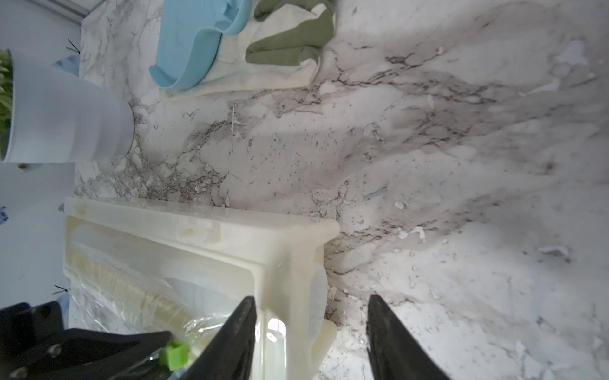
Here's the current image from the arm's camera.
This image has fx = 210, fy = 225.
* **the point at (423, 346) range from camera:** 13.6 centimetres
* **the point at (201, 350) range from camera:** 11.8 centimetres
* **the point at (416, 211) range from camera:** 13.9 centimetres
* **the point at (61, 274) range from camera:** 52.2 centimetres
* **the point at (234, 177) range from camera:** 22.3 centimetres
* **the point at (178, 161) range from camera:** 27.5 centimetres
